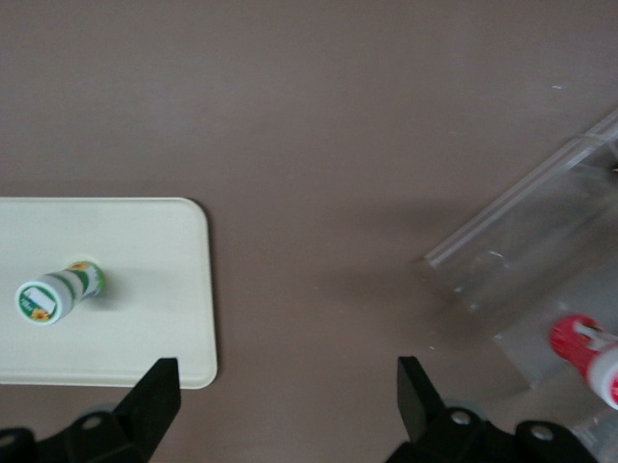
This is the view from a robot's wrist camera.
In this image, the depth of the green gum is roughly 41.4 cm.
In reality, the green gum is 4.9 cm wide.
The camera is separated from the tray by 47.9 cm.
